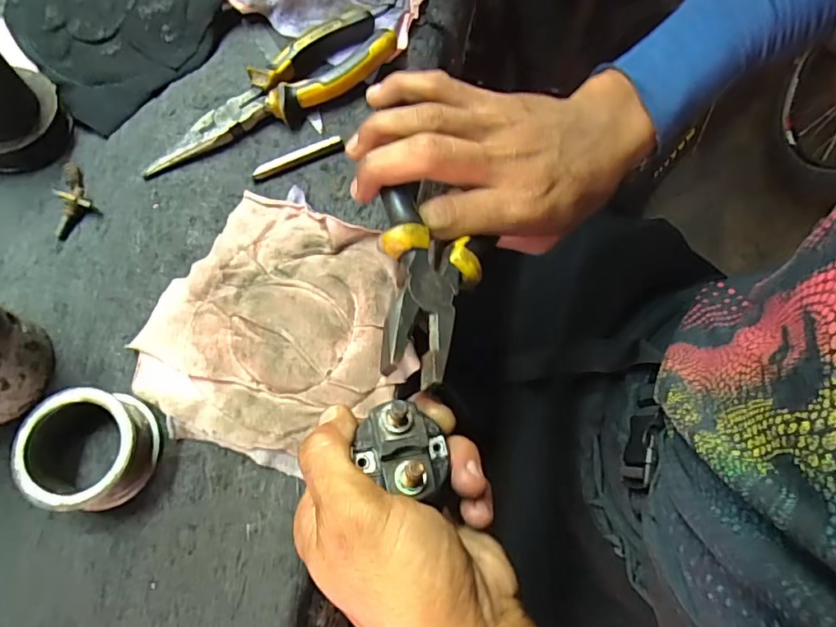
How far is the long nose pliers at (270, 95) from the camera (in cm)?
36.2
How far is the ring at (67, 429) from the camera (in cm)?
28.5
